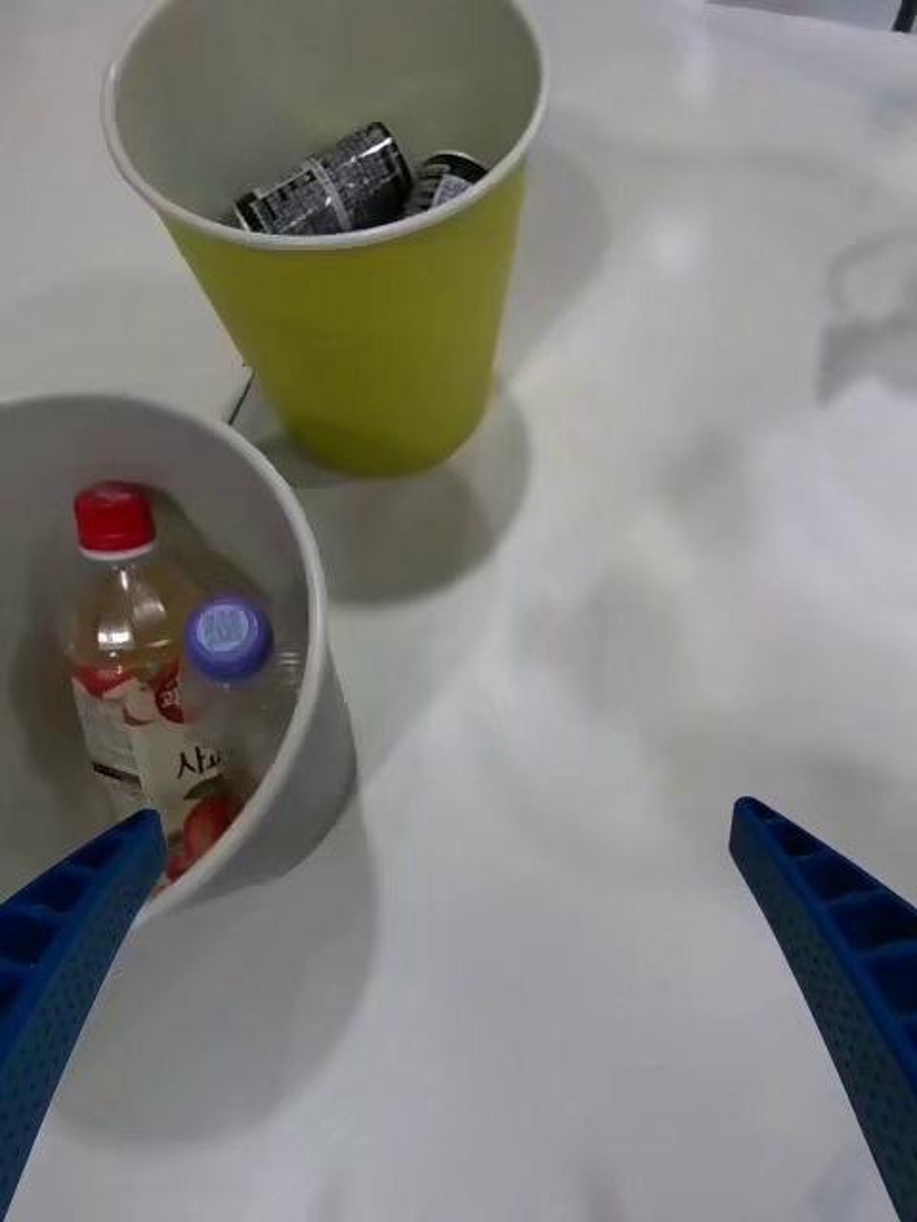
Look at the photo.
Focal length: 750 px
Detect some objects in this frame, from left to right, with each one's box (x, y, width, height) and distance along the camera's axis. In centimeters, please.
- plastic bottle with red cap: [65, 481, 172, 399]; 32.4 cm
- yellow-green bucket: [103, 0, 443, 474]; 38.4 cm
- black can: [233, 122, 180, 115]; 43.7 cm
- black can: [405, 151, 82, 67]; 40.6 cm

